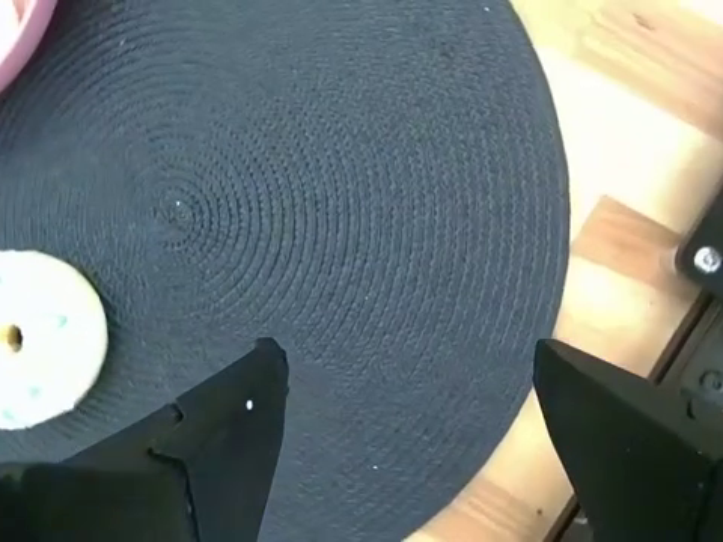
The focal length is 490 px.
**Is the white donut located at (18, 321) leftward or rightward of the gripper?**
left

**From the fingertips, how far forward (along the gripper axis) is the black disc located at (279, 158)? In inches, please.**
5.7

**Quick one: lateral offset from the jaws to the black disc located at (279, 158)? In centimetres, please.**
left: 5.2

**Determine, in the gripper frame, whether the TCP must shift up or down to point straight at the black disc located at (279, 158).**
up

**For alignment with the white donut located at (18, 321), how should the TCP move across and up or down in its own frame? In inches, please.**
left: 6.7 / down: 1.7

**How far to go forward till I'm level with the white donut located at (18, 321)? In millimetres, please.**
105

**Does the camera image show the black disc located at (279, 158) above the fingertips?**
yes

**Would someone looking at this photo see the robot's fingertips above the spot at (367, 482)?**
yes

